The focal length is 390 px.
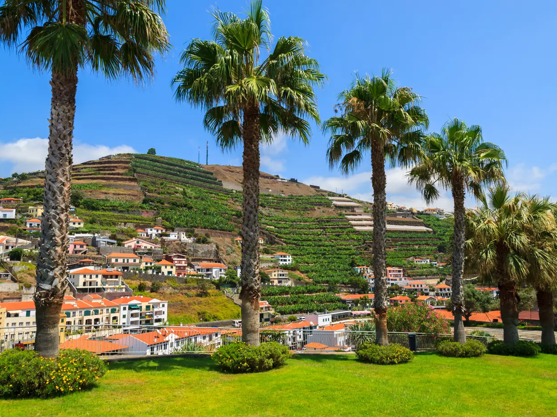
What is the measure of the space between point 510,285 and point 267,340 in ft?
28.6

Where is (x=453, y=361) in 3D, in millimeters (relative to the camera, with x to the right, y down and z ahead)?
(4661, 4099, 10493)

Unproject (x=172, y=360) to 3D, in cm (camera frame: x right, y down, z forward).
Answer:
(-243, 350, 909)

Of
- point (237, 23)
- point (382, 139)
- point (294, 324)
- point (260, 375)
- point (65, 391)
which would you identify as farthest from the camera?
point (294, 324)

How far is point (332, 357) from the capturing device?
10567 millimetres

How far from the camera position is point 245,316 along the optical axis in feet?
28.2

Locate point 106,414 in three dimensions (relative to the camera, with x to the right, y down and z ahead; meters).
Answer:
(-2.23, 2.66, 5.12)

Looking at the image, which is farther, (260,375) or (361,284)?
(361,284)

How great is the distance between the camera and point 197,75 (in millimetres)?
9602

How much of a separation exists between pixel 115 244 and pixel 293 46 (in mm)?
68893

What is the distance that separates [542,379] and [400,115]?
7343 mm

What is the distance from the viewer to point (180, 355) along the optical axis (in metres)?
9.85

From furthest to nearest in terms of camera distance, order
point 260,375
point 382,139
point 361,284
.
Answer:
1. point 361,284
2. point 382,139
3. point 260,375

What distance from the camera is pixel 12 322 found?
33.2m

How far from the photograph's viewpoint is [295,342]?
12176 mm

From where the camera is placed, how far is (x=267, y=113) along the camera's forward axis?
408 inches

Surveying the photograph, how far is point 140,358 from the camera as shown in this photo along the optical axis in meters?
9.23

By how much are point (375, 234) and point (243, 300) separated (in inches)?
182

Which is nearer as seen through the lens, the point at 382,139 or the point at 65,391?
the point at 65,391

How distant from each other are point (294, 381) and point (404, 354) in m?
4.11

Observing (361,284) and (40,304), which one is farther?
(361,284)

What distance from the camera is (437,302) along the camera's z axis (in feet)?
209

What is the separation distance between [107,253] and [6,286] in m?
20.3
